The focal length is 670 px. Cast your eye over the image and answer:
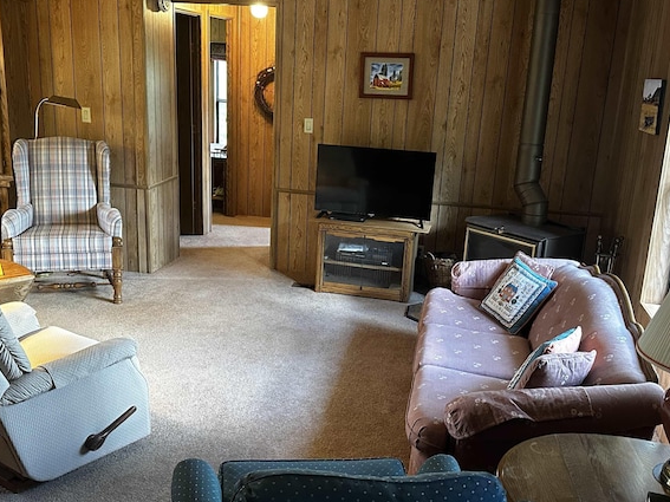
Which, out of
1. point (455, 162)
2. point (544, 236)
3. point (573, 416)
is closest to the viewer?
point (573, 416)

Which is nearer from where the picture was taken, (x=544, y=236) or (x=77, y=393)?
(x=77, y=393)

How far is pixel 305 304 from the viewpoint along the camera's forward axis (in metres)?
4.91

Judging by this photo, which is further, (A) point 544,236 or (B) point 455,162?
(B) point 455,162

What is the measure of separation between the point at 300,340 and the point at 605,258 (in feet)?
6.66

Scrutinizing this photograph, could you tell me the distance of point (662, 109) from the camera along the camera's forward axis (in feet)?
12.0

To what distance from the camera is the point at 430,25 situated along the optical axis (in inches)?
194

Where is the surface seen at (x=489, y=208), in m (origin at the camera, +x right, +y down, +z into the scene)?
(1.19, -0.33, 5.16)

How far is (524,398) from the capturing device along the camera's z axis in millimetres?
2206

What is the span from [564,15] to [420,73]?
3.51ft

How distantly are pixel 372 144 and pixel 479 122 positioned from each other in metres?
0.82

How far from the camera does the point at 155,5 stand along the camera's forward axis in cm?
515

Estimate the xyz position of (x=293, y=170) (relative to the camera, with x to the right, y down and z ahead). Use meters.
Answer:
(-0.33, -0.65, 5.40)

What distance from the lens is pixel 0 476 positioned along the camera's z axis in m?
2.68

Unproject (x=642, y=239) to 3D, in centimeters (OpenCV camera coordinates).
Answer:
(175, -7, 382)

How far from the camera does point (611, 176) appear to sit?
4.88 m

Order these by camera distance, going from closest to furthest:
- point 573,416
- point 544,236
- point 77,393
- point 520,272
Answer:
1. point 573,416
2. point 77,393
3. point 520,272
4. point 544,236

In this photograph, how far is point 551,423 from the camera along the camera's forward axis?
2.19m

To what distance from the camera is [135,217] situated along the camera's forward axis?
5.42 m

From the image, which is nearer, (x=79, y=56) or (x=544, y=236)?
(x=544, y=236)

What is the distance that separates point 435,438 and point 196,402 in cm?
146

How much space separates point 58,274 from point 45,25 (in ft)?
6.41

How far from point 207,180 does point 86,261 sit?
7.28ft
